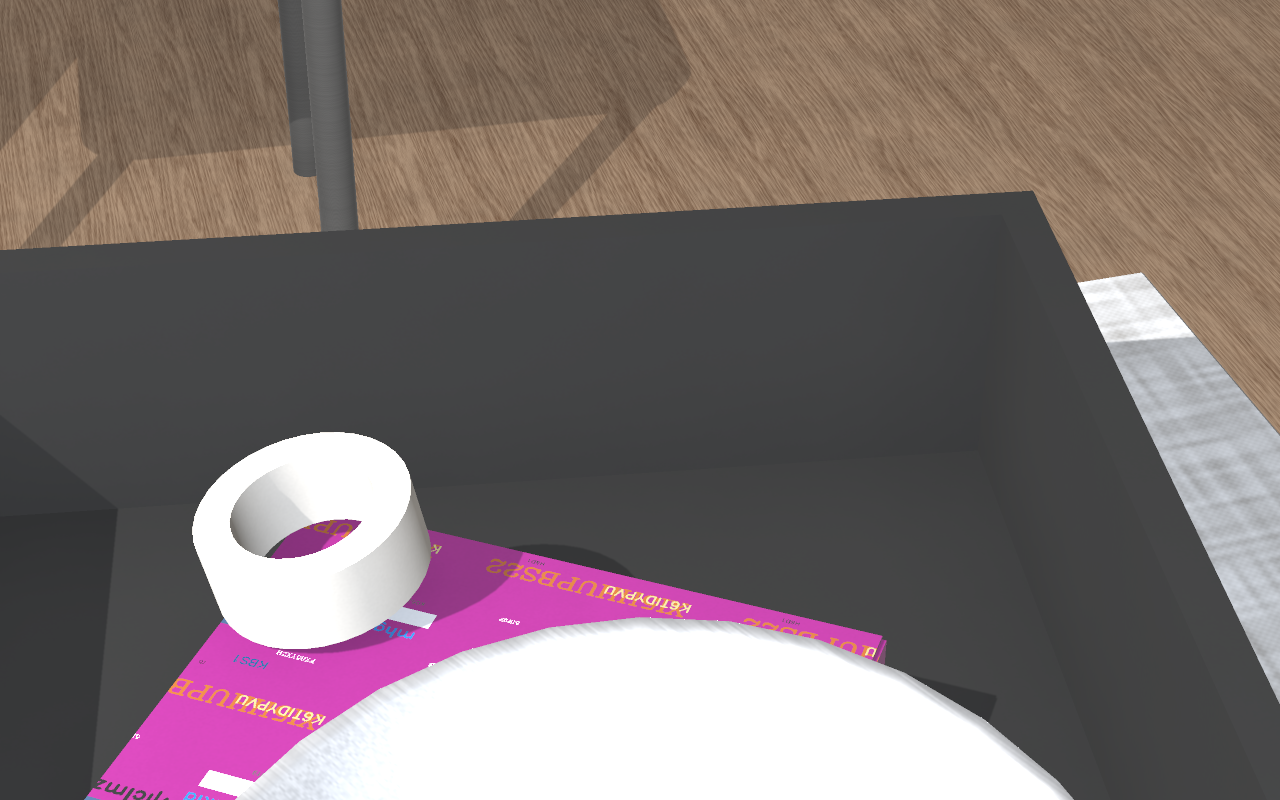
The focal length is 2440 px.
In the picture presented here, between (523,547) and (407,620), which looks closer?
(407,620)

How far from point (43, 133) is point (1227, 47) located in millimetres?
1151

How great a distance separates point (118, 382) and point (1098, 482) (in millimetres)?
238

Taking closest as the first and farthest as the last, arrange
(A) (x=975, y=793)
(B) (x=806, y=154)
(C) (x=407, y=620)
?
1. (A) (x=975, y=793)
2. (C) (x=407, y=620)
3. (B) (x=806, y=154)

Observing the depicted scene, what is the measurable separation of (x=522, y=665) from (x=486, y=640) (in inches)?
4.35

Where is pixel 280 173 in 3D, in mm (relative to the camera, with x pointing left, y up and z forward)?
(326, 205, 2215)

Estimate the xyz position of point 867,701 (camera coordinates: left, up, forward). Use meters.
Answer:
(-0.038, -0.051, 0.410)

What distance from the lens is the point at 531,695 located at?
16.50 inches

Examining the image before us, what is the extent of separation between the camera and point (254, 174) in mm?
2213

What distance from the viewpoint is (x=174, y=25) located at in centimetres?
245.4

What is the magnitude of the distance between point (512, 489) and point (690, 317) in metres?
0.066

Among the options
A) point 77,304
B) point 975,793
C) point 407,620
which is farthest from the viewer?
point 77,304

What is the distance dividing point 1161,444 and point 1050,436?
0.302 ft

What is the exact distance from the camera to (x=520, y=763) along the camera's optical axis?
0.419m

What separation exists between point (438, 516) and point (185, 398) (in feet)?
0.228

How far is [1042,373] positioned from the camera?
0.570m

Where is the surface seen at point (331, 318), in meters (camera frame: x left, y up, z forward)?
(0.075, 0.020, 0.594)

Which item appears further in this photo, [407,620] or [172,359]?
[172,359]

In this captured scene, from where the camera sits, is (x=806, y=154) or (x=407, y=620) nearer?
(x=407, y=620)

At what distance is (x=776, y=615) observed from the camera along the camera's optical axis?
1.757 feet

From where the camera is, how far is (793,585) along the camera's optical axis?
595 mm

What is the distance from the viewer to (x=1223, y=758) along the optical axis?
457 millimetres

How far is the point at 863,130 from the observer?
2.281 m
